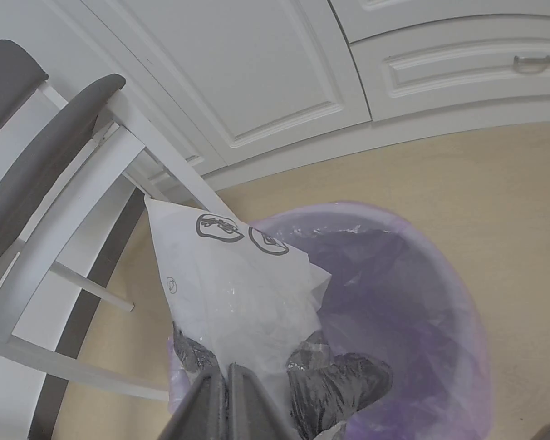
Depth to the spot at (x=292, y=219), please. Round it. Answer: 22 cm
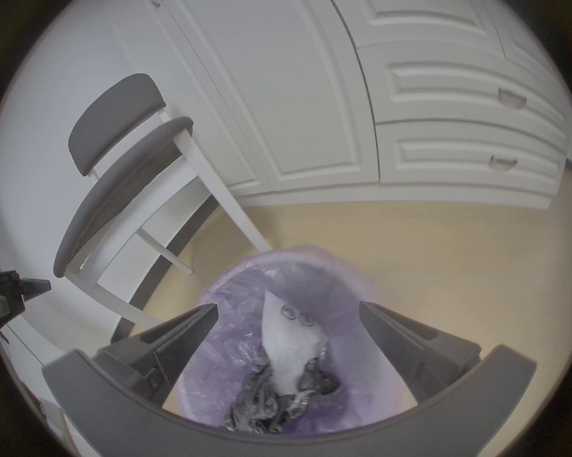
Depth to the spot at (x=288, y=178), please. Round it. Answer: 56 cm
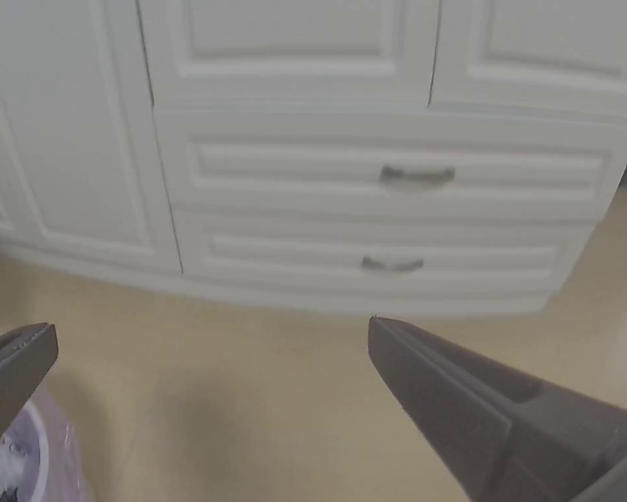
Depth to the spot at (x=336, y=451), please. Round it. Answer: 55 cm
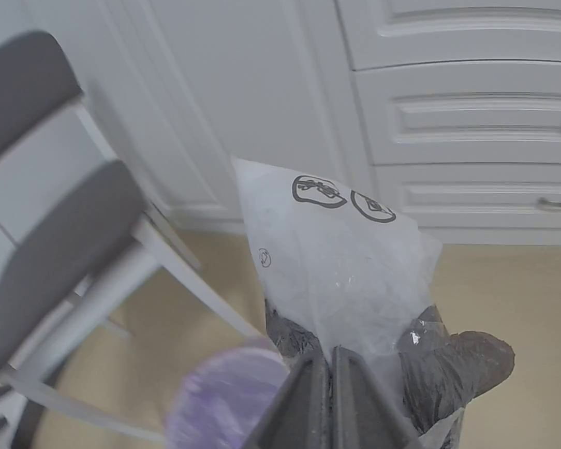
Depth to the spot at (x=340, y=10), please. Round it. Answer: 31 cm
